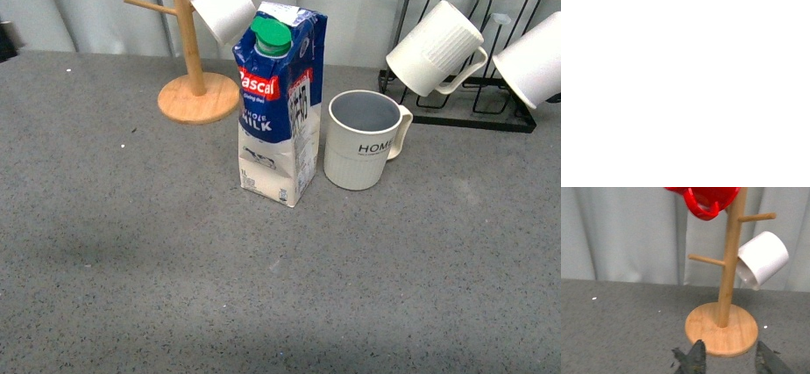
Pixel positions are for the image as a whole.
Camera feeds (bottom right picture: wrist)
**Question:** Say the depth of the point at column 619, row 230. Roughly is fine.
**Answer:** 546 millimeters.

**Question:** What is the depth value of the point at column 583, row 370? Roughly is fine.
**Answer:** 398 millimeters.

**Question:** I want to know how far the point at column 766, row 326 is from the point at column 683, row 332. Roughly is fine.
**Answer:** 157 millimeters.

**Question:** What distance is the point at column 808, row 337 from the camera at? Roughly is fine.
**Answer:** 466 millimeters.

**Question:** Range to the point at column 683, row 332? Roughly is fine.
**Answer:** 468 millimeters.

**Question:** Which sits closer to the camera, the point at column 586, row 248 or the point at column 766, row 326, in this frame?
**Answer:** The point at column 766, row 326.

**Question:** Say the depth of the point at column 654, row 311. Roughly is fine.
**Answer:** 518 millimeters.

